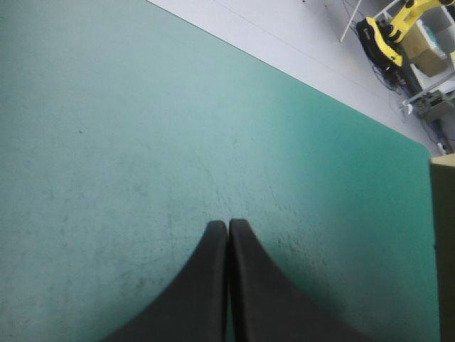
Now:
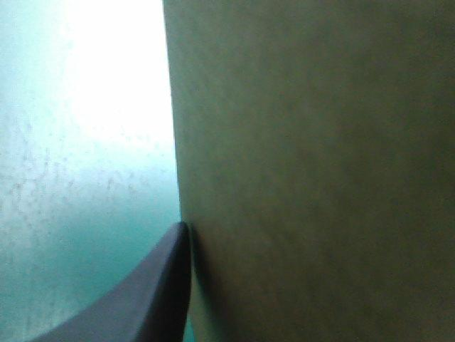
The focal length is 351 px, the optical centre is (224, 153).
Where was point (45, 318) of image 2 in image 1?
out of view
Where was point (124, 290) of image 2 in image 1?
on the gripper
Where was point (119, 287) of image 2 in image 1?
on the gripper
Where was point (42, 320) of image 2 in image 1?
out of view
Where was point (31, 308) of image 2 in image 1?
out of view
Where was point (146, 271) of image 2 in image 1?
on the gripper
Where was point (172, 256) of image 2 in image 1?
on the gripper
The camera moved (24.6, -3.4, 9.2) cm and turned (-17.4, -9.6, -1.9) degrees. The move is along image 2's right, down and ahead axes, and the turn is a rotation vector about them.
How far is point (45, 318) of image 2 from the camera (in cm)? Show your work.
Match in image 1: out of view, so can't triangulate
Depth by eye ≈ 26.9 cm
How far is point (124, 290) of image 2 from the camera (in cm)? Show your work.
Match in image 1: it moves with the camera, so can't triangulate
Depth by eye ≈ 7.7 cm
